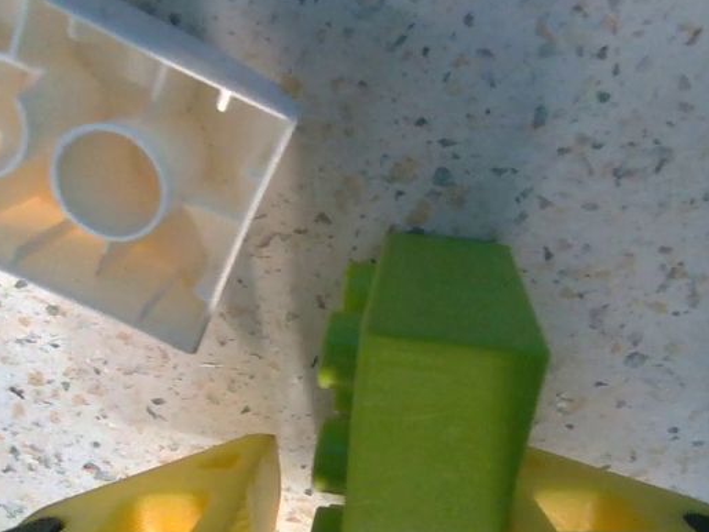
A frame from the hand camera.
the neighbour brick at column 97, row 188 depth value (millimeters): 60
point column 152, row 255 depth value (millimeters): 66
real distance point column 152, row 255 to the neighbour brick at column 97, row 188 (millimeters): 10
